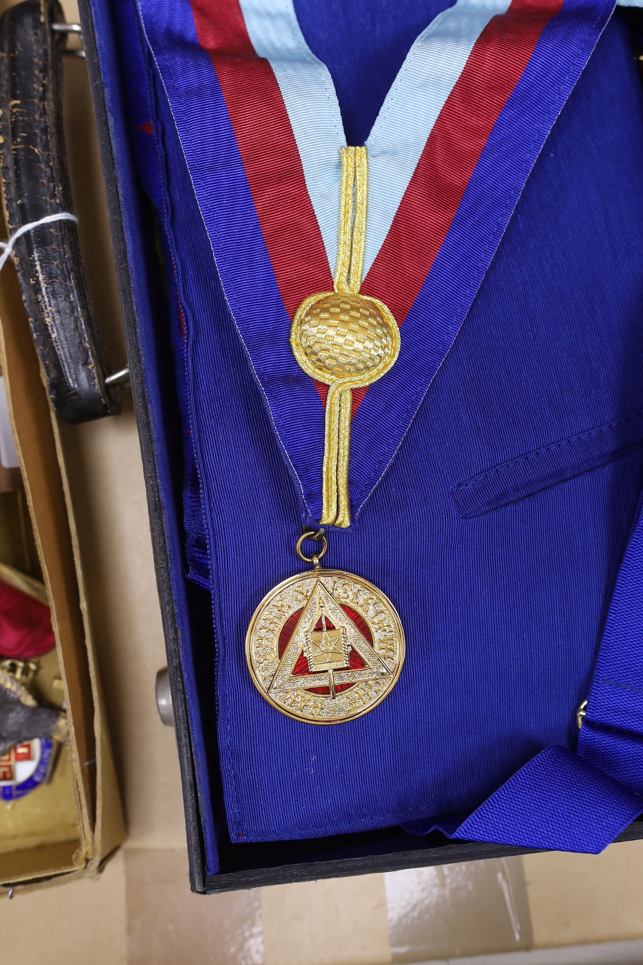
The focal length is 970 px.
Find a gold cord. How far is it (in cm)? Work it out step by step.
Position in the image: (345, 286)
Opposite edges: (334, 524), (357, 148)
Size in pixels = √((357 − 334)² + (524 − 148)²) = 377 px
Physical size ≈ 17.9 cm
Depth = focal length × physical size / size in pixels = 970 × 17.9 / 377 = 46.1 cm
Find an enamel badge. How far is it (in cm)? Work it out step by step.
Position in the image: (325, 645)
Opposite edges: (248, 663), (402, 630)
Size in pixels = √((402 − 248)² + (663 − 630)²) = 157 px
Physical size ≈ 7.5 cm
Depth = focal length × physical size / size in pixels = 970 × 7.5 / 157 = 46.3 cm
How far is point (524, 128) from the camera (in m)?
0.48
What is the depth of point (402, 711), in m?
0.47
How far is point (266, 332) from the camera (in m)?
0.46
